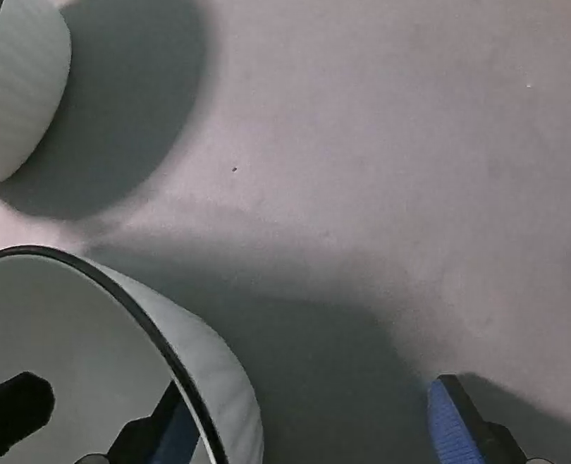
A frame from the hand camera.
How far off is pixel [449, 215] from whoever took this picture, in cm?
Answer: Somewhere near 12.6 centimeters.
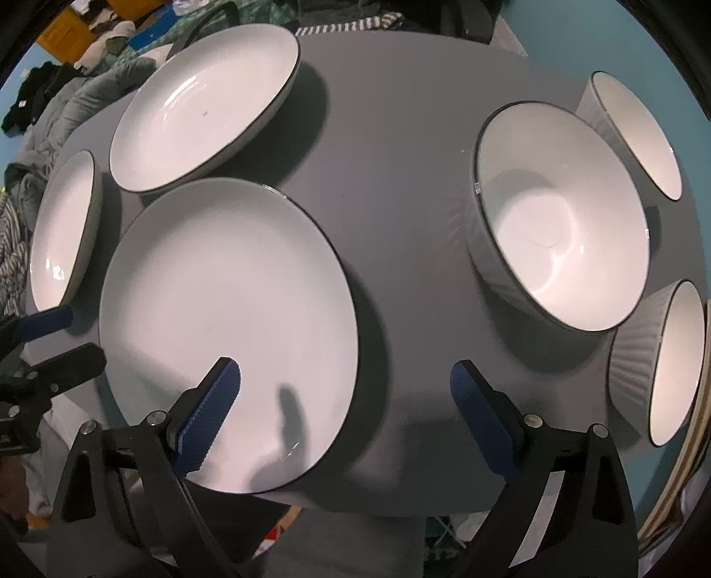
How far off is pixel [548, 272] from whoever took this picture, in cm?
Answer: Somewhere near 11.7 centimeters.
